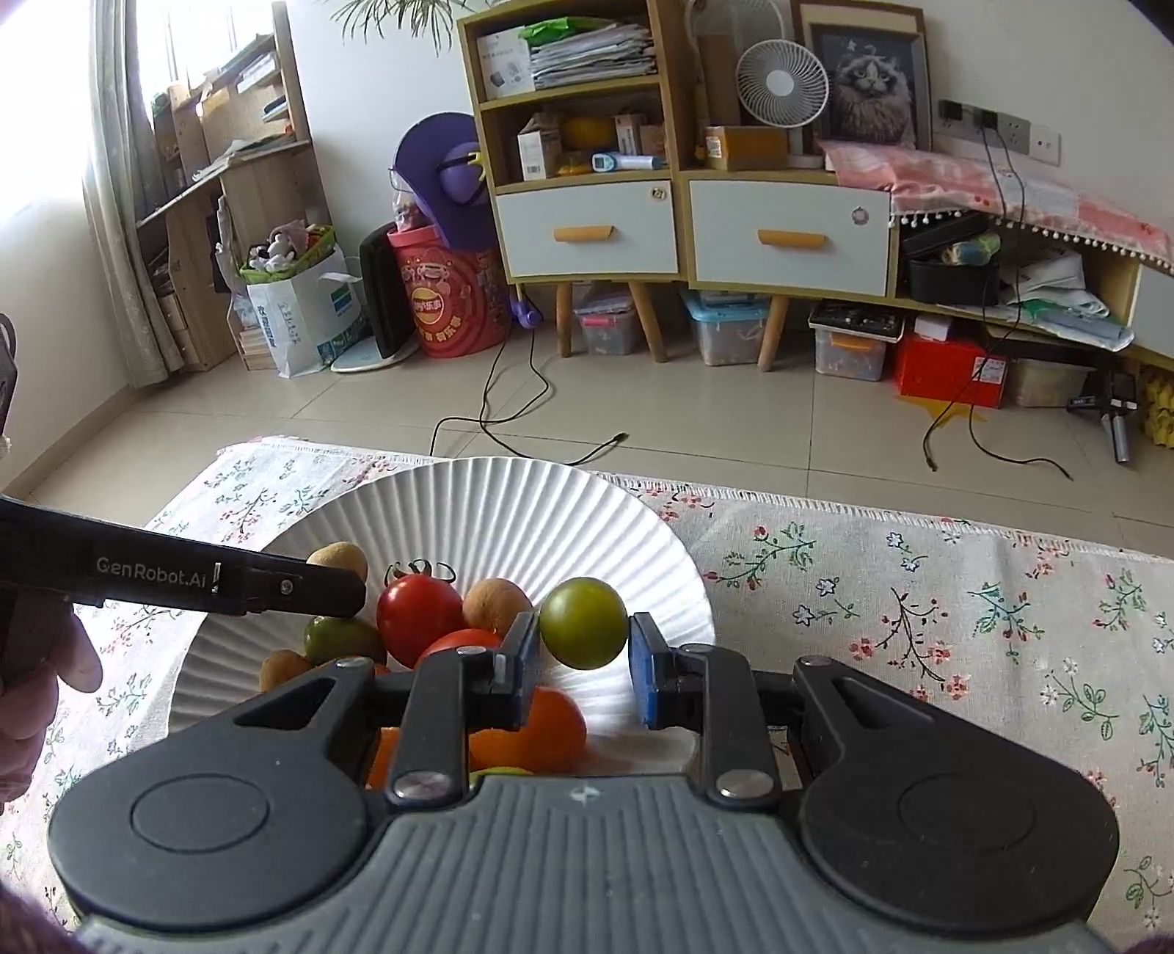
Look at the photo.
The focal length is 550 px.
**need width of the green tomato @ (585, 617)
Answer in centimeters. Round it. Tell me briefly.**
Best guess: 2 centimeters.

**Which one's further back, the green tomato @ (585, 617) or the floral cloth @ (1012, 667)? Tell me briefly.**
The floral cloth is further.

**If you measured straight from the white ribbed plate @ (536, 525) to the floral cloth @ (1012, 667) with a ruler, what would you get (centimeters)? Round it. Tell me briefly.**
Estimated: 22 centimeters.

